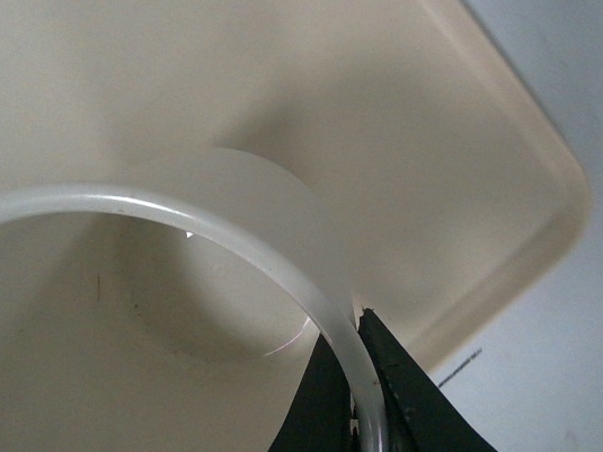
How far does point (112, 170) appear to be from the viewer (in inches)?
7.85

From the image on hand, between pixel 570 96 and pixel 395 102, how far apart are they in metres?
0.083

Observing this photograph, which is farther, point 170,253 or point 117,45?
point 117,45

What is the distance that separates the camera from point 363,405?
0.075 meters

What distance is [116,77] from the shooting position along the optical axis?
0.194 metres

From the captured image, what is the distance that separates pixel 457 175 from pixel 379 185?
0.037 metres

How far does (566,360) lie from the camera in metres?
0.227

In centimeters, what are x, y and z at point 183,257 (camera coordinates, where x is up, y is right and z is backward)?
(-1.2, -4.4, -16.7)

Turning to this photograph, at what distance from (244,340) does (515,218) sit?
5.49 inches

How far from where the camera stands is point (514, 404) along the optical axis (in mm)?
229

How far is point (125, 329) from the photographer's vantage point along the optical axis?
0.159m

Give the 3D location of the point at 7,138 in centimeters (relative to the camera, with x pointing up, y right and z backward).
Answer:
(3.9, -13.0, -19.5)

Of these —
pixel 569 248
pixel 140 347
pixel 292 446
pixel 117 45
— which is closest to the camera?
pixel 292 446

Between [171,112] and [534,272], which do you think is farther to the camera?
[534,272]

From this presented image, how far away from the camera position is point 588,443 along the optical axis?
0.234 m

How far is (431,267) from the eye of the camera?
216mm

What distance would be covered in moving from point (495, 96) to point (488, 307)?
0.325ft

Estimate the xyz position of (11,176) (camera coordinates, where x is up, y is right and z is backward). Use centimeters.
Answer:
(2.2, -12.9, -19.7)

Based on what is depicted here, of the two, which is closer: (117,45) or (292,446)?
(292,446)

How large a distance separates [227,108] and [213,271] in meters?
0.076

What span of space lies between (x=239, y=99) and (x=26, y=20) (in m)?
0.097

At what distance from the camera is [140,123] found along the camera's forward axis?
0.198m

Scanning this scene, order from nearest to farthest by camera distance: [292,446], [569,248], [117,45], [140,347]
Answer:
[292,446] < [140,347] < [117,45] < [569,248]
